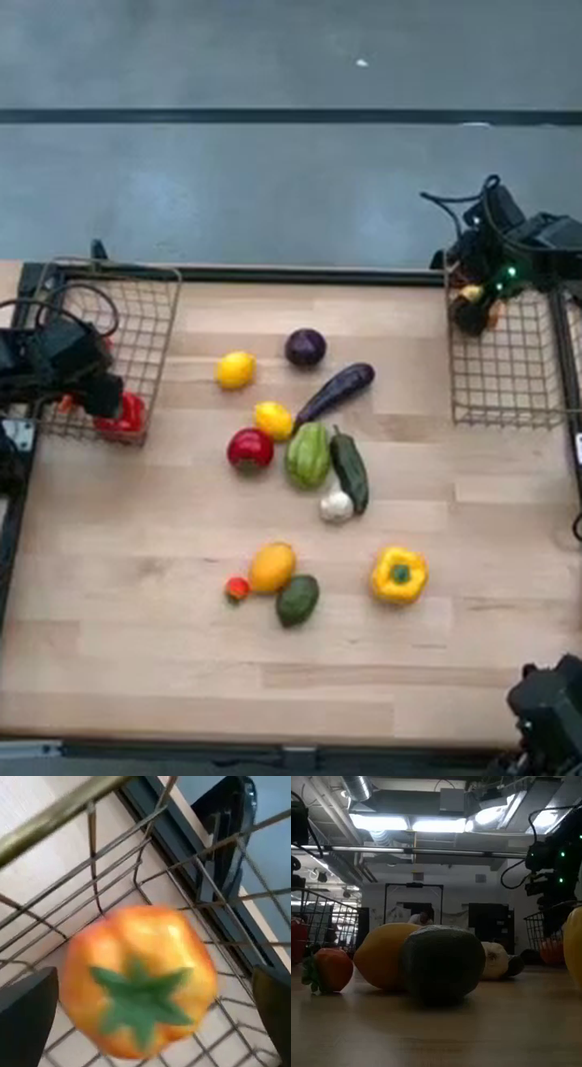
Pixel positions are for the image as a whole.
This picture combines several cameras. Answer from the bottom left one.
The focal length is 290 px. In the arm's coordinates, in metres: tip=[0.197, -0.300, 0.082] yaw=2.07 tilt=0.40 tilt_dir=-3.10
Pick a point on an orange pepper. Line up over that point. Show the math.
Orange pepper: at (139, 981)
Spot straight below the gripper: (150, 982)
Offset right in the image ≈ -0.004 m
Offset up in the image ≈ 0.000 m
Image right, in the arm's axes = (cos(yaw), sin(yaw)) = (cos(2.07), sin(2.07)) = (-0.479, 0.878)
Image up, in the arm's axes = (-sin(yaw), cos(yaw)) = (-0.878, -0.479)
Move = offset right × image right + offset up × image up = -0.004 × (-0.479, 0.878) + 0.000 × (-0.878, -0.479) = (0.002, -0.004) m
Goal = tip + move = (0.197, -0.300) + (0.002, -0.004) = (0.199, -0.304) m
Length of the move = √(0.002² + (-0.004)²) = 0.004 m
Lined up before the move (within 0.02 m)? 0.004 < 0.02, so yes
